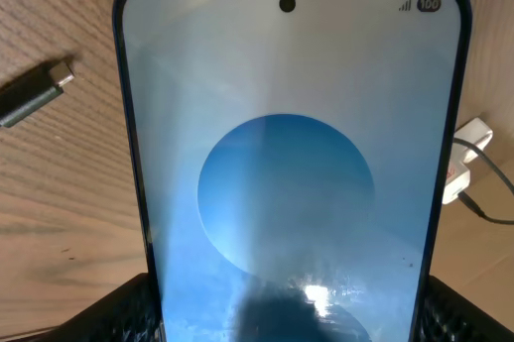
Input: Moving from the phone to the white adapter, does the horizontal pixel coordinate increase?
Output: yes
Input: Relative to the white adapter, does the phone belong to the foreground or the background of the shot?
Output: the foreground
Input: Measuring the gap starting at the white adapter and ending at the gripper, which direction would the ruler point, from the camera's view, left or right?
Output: left
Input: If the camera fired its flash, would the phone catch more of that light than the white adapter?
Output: yes
